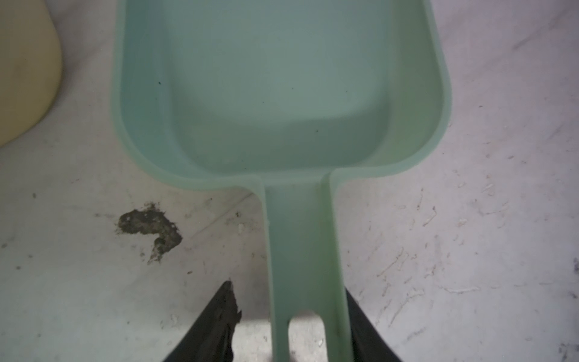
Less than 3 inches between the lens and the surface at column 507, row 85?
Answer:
no
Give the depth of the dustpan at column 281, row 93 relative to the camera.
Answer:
4.4 inches
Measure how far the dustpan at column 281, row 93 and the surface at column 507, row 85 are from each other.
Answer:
5.2 inches
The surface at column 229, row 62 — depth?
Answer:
4.4 inches
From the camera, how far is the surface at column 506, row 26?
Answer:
4.8 inches
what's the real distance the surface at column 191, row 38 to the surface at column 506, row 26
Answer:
7.2 inches
